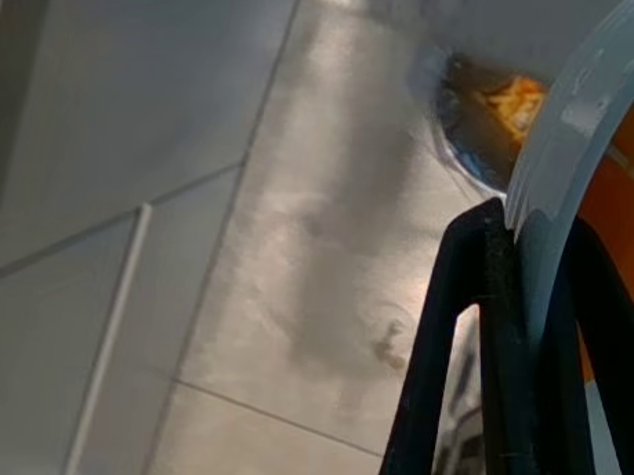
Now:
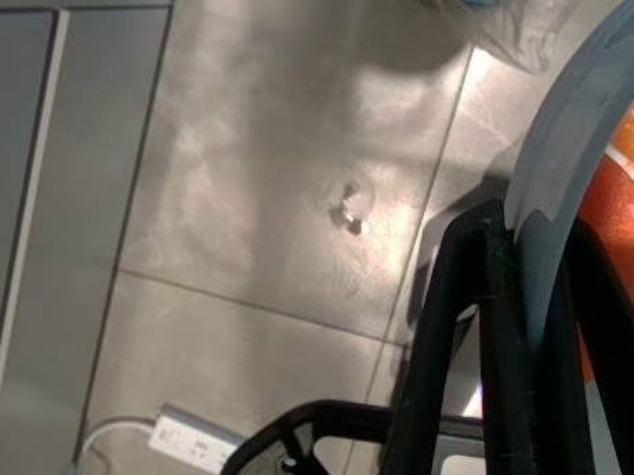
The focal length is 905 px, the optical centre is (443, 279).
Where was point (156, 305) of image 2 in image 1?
[208, 416]
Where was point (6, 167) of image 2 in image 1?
[85, 342]
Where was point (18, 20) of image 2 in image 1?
[107, 232]
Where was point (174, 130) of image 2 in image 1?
[239, 261]
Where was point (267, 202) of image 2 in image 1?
[317, 332]
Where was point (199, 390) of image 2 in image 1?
out of view
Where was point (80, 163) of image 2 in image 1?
[150, 314]
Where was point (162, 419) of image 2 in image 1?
out of view
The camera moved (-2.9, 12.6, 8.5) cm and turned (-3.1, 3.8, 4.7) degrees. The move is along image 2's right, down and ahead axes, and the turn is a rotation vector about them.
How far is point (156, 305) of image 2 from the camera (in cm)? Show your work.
Same point in image 1: (208, 416)
Lens distortion: small
With the camera's turn undone = (208, 416) rotated by (3.1, -3.8, -4.7) degrees = (155, 390)
Shift in y = 390 - 305 = 85 px
Pixels from centre = 390 - 279 = 111 px
Depth = (focal length * move down - pixels from centre * move ahead) / shift = (905 * 12.6 - 111 * 8.5) / 85 = (11403 - 943.5) / 85 = 10459.5 / 85 = 123.1 cm
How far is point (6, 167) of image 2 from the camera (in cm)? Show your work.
Same point in image 1: (85, 342)
Lens distortion: small
With the camera's turn undone = (85, 342) rotated by (3.1, -3.8, -4.7) degrees = (20, 326)
Shift in y = 326 - 167 = 159 px
Pixels from centre = 326 - 279 = 47 px
Depth = (focal length * move down - pixels from centre * move ahead) / shift = (905 * 12.6 - 47 * 8.5) / 159 = (11403 - 399.5) / 159 = 11003.5 / 159 = 69.2 cm
